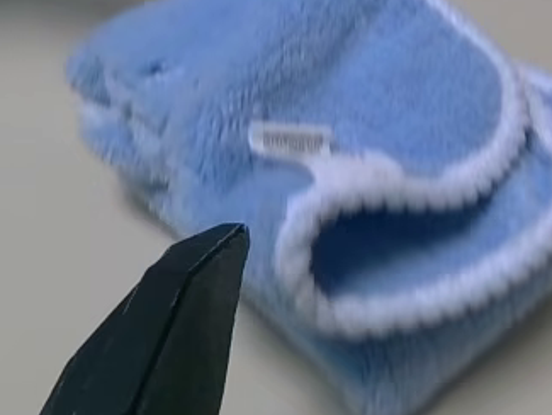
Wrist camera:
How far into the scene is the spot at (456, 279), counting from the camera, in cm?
15.5
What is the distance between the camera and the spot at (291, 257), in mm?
141
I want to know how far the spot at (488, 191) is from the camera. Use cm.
16.8
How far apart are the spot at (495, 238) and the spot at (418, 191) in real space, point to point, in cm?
2.4
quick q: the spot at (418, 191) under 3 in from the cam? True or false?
False
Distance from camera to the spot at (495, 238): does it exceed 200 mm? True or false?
False
